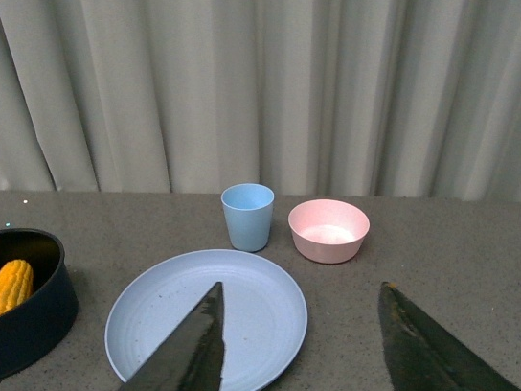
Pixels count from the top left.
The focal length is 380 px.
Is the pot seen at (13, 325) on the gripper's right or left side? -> Left
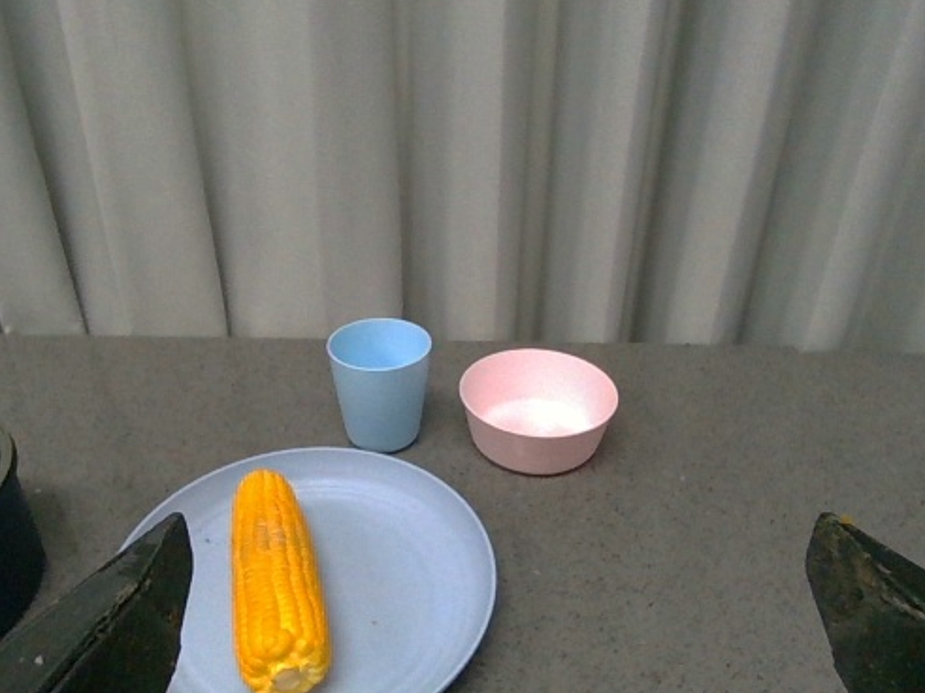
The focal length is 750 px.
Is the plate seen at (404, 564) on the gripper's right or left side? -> Left
